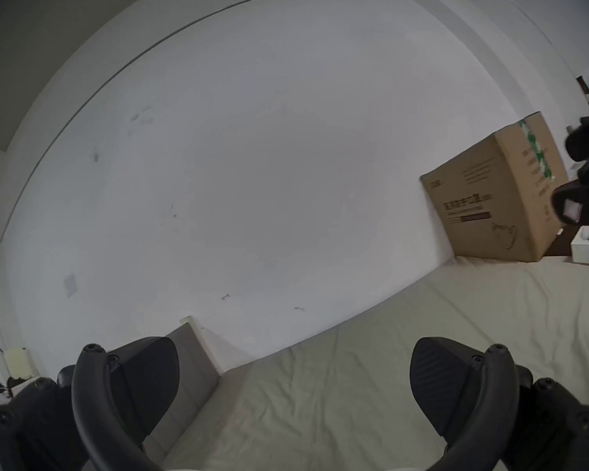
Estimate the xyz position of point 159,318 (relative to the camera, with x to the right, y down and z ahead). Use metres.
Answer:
(-0.820, 0.500, 1.119)

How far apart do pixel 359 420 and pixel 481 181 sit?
0.927 m

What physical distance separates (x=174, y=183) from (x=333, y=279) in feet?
3.482

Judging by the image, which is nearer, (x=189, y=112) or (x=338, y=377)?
(x=338, y=377)

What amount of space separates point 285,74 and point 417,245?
1314 mm

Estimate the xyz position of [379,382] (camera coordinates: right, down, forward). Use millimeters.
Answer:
(238, 409, 495)

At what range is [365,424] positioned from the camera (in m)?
0.369

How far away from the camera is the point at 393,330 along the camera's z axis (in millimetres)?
731

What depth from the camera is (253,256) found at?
1123 millimetres

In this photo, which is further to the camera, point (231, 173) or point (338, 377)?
point (231, 173)

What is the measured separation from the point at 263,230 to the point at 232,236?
0.564ft

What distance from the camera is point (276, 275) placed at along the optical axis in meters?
1.111

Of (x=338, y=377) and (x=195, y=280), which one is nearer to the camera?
(x=338, y=377)

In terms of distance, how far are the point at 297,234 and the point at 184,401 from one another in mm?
955

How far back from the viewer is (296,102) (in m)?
1.160

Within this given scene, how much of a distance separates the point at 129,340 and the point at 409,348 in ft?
5.326

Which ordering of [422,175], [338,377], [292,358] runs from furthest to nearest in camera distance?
[422,175]
[292,358]
[338,377]

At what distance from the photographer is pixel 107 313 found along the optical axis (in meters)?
1.133

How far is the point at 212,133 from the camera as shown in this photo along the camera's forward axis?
1.175 meters

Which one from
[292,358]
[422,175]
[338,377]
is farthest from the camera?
[422,175]

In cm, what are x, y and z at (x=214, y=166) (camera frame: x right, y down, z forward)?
(-45.2, -39.5, 116.2)

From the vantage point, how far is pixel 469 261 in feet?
2.822

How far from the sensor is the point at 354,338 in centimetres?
83.6
